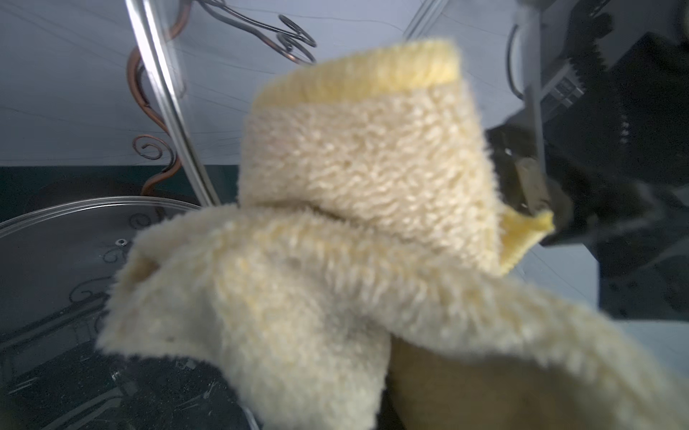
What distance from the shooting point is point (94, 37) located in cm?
28.8

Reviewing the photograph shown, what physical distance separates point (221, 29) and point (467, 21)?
21.70 inches

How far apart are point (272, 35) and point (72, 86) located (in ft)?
0.920

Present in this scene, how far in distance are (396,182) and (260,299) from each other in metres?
0.037

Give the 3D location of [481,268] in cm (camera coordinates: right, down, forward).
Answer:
(3.2, 1.3, 5.4)

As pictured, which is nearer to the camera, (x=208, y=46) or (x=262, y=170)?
(x=262, y=170)

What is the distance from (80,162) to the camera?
0.372m

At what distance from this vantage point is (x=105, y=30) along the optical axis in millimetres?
289

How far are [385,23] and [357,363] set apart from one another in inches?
25.80

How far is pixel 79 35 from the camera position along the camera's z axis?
280mm

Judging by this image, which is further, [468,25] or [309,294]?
[468,25]

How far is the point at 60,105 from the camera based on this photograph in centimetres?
31.5

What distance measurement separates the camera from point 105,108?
0.344 meters

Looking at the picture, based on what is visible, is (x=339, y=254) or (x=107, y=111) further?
(x=107, y=111)

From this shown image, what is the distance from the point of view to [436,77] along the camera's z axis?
1.86 inches

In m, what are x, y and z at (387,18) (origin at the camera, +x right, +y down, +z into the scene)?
(0.102, -0.401, 0.539)

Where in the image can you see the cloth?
[354, 223]

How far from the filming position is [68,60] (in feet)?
0.948
